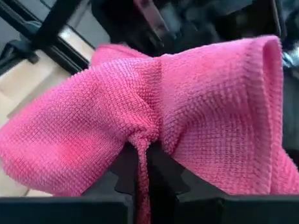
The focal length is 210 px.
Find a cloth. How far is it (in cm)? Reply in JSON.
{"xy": [138, 148], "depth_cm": 9.2}
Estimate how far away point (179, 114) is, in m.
0.09
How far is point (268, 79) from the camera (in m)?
0.09
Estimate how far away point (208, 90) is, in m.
0.09
